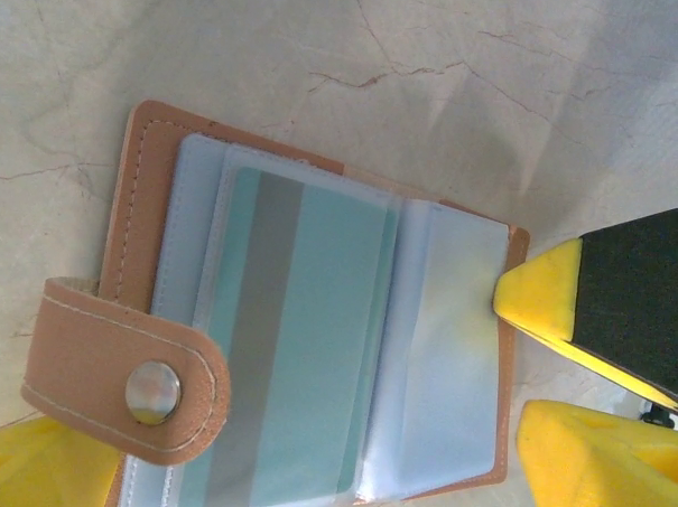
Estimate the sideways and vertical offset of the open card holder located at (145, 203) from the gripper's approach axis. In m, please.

Left: 0.038 metres and up: 0.041 metres.

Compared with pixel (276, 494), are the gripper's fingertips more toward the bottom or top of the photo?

Top.

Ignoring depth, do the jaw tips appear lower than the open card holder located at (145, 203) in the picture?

Yes.

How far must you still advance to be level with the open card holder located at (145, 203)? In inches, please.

About 1.0 inches.

